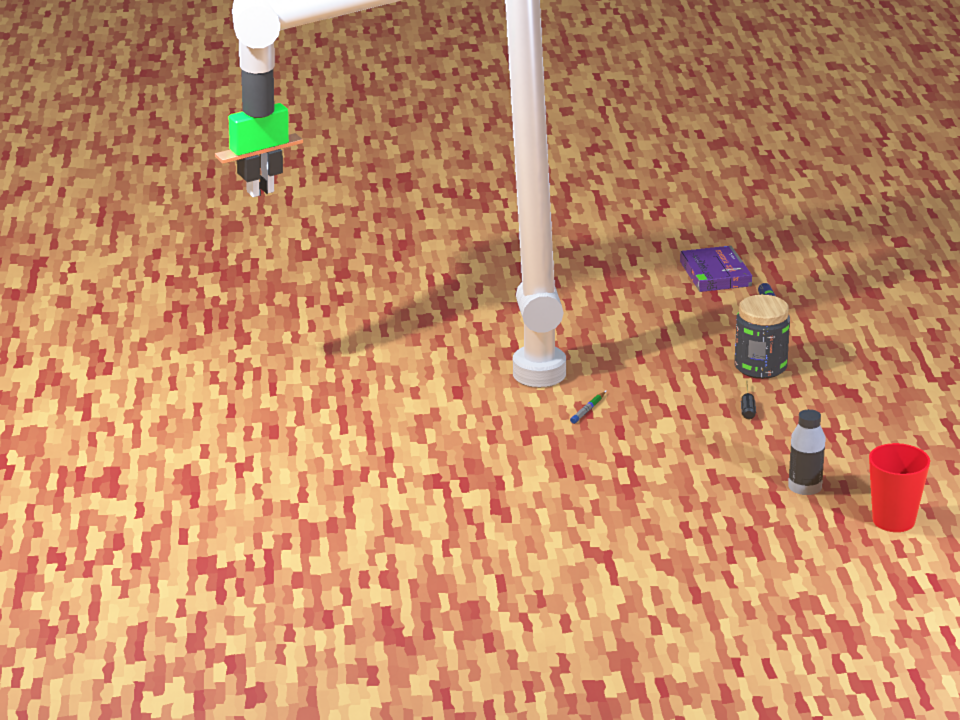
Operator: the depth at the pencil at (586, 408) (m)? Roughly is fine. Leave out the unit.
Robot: 3.3
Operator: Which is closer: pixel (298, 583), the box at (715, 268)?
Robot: pixel (298, 583)
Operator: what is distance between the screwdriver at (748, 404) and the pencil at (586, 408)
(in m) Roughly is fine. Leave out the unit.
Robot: 0.2
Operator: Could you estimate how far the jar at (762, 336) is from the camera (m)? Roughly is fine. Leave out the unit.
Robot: 3.4
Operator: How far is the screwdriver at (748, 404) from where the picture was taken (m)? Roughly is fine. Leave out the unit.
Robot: 3.3
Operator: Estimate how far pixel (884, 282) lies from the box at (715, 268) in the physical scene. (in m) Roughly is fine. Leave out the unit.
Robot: 0.3
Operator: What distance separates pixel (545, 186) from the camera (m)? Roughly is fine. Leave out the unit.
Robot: 3.3
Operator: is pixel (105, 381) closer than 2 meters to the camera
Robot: nope
